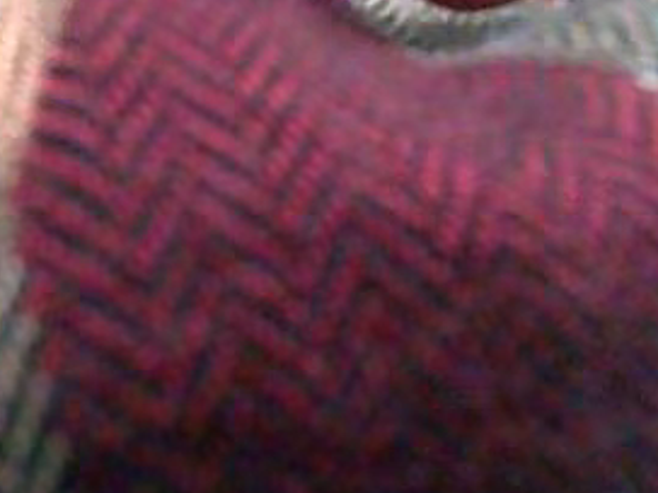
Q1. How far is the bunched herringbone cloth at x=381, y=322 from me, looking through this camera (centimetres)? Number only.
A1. 5.1

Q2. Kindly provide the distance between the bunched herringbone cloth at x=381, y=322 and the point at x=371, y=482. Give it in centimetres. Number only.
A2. 0.8

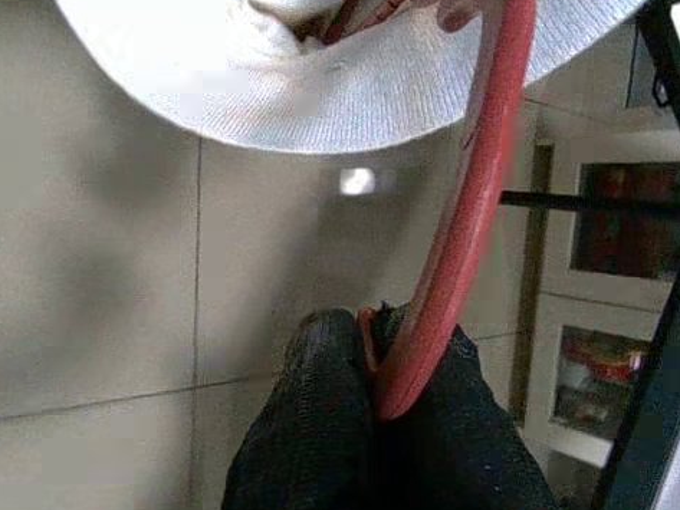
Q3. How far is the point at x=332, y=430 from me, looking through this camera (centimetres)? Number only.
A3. 6.1

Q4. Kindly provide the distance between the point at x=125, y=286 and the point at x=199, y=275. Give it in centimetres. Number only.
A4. 10.6

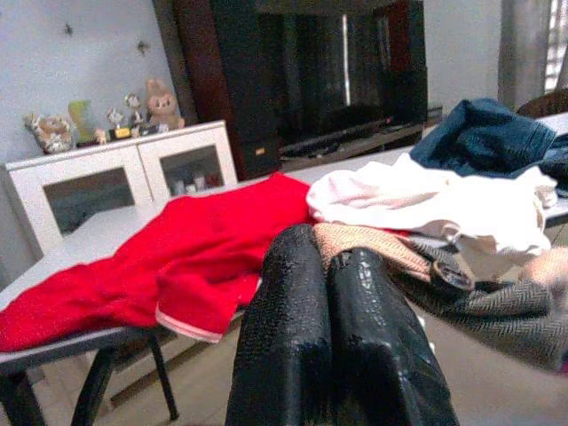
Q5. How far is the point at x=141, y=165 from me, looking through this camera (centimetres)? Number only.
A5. 121.0

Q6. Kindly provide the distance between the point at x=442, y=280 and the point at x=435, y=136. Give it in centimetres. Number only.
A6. 70.8

